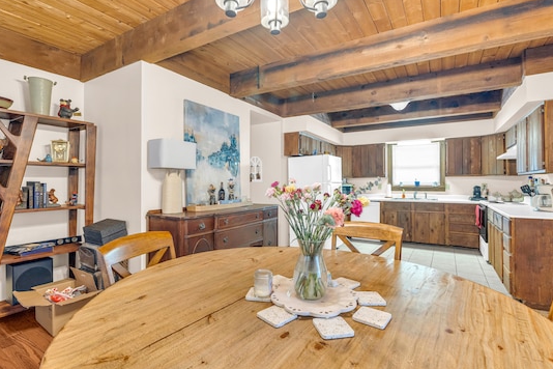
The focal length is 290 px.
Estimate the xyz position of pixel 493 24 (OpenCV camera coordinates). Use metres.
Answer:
(1.68, -1.24, 2.22)

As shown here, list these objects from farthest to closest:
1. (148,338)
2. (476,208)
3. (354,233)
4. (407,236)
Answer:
(407,236) → (476,208) → (354,233) → (148,338)

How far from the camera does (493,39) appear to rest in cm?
223

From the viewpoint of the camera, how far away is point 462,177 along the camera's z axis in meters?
5.62

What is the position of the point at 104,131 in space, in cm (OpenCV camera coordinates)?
(-181, -56, 295)

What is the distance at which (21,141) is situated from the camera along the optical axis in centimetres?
231

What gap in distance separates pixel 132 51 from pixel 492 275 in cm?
484

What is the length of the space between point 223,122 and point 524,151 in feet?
12.3

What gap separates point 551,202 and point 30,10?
5160 millimetres

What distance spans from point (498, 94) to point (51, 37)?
19.2 ft

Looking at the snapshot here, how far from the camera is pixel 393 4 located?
2.22 metres

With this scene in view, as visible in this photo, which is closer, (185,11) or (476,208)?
(185,11)

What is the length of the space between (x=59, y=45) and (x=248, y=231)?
106 inches

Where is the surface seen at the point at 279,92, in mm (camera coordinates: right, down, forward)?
(35, -1452, 4496)

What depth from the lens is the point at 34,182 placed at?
8.44 ft

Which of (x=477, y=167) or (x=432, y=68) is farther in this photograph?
(x=477, y=167)

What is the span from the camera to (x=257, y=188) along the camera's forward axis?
4.88 m

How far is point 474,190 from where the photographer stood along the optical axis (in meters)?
5.39

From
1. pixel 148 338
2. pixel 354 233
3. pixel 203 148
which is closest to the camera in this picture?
pixel 148 338

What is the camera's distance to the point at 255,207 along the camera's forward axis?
11.3 ft

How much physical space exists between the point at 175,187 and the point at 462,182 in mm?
5401

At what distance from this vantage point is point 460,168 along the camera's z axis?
5.44 m

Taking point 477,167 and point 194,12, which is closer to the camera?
point 194,12
